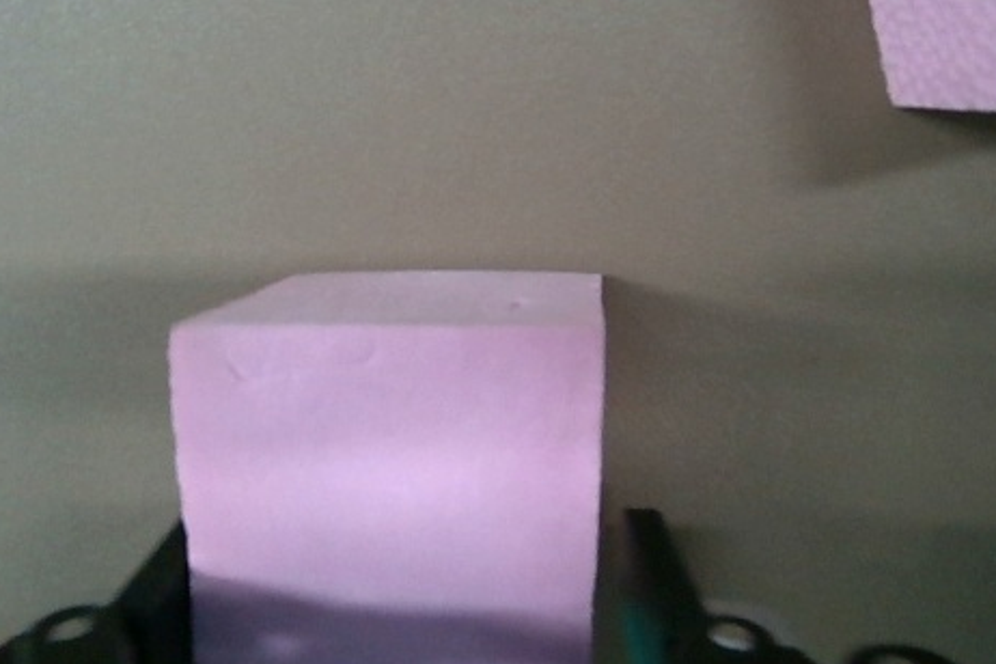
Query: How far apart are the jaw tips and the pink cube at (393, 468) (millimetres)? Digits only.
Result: 55
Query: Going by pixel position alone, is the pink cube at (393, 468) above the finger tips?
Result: yes
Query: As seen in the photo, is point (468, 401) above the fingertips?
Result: yes
